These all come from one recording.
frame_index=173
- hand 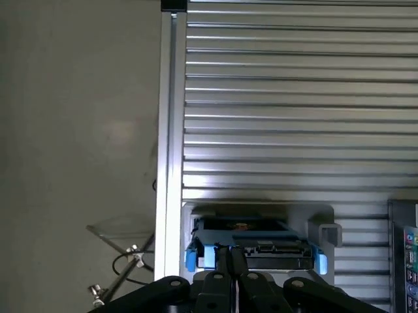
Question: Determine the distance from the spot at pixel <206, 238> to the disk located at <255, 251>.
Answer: Approximately 1.8 in

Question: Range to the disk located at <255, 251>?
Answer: Approximately 8.5 in

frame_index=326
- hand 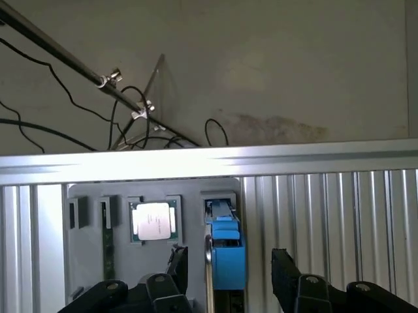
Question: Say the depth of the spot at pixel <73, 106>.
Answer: Approximately 46.1 in

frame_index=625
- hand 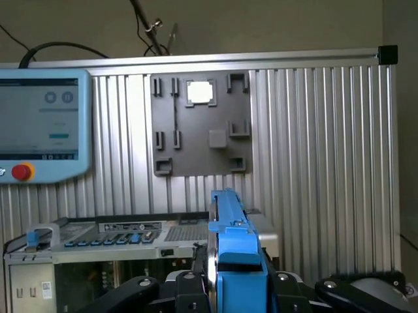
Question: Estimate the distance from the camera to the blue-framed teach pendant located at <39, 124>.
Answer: Approximately 20.1 in

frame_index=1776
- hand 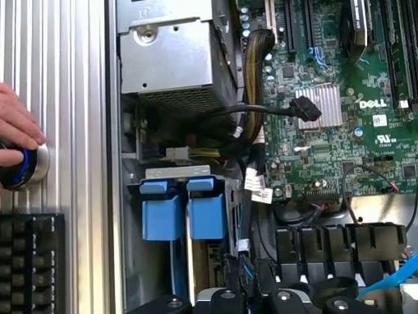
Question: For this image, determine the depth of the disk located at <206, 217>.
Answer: Approximately 8.3 in

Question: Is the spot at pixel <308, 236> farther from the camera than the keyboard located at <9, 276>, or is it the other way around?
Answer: The keyboard located at <9, 276>

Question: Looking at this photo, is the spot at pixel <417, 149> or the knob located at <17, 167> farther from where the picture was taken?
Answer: The knob located at <17, 167>

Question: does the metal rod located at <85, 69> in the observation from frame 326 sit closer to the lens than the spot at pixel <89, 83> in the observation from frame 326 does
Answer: Yep

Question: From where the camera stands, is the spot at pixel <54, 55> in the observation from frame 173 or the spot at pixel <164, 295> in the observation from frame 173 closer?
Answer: The spot at pixel <164, 295> in the observation from frame 173

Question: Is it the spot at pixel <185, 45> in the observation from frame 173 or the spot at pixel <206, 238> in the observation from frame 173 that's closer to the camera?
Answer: The spot at pixel <206, 238> in the observation from frame 173

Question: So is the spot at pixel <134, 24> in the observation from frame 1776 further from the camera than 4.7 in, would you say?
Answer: Yep

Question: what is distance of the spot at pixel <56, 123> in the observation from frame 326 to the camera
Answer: Approximately 45.9 in

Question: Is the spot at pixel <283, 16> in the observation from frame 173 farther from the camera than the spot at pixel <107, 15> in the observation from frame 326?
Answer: Nope

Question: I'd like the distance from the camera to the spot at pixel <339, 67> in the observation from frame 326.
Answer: Approximately 46.7 in

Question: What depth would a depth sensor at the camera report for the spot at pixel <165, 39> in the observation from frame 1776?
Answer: Approximately 8.5 in

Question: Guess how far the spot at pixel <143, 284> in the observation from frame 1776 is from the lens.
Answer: Approximately 9.6 in

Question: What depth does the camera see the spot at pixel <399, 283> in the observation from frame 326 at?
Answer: Approximately 12.4 in

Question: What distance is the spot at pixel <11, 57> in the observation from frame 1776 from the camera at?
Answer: Approximately 17.3 in

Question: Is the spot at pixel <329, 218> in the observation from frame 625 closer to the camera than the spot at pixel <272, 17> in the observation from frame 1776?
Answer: Nope

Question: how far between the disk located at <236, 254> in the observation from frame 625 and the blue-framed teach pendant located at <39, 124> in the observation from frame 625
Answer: Approximately 21.6 in

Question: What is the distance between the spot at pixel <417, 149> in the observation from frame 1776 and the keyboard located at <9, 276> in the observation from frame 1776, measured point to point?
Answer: Approximately 18.1 in

